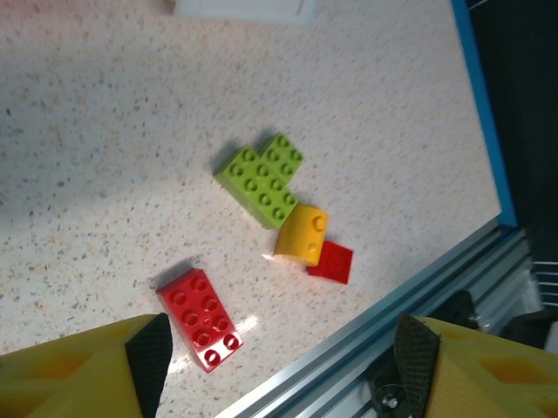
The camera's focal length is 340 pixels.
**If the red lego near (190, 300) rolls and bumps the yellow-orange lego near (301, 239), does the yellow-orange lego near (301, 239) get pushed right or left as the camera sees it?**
right

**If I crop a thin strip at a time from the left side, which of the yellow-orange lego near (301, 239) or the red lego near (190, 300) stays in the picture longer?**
the yellow-orange lego

